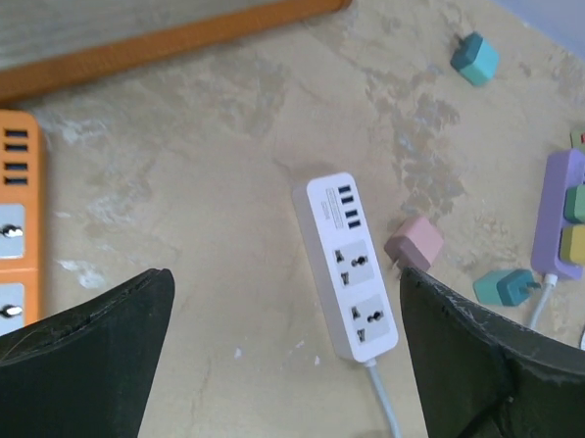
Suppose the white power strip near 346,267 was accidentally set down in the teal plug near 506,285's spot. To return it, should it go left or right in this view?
left
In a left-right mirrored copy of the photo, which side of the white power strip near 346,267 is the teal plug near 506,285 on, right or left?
left
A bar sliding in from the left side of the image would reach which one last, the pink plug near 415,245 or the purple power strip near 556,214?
the purple power strip
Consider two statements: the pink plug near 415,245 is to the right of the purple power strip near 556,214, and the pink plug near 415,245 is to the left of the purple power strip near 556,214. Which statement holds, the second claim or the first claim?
the second claim
